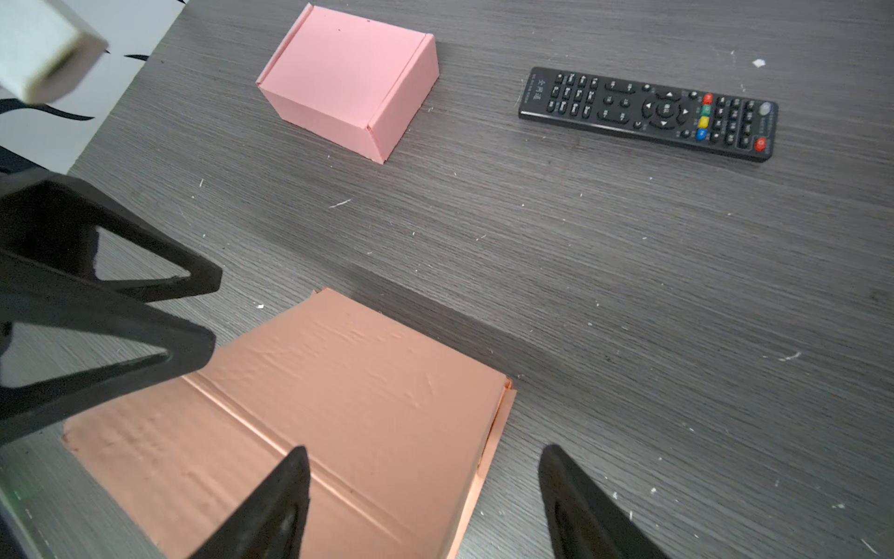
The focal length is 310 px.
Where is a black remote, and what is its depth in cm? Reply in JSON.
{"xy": [728, 125], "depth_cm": 22.1}
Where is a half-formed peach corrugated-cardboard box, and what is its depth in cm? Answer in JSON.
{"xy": [333, 381], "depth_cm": 15.9}
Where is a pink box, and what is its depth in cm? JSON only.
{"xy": [346, 80], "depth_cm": 28.7}
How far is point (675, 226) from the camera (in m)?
0.223
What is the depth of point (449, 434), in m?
0.145
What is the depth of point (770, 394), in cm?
18.5
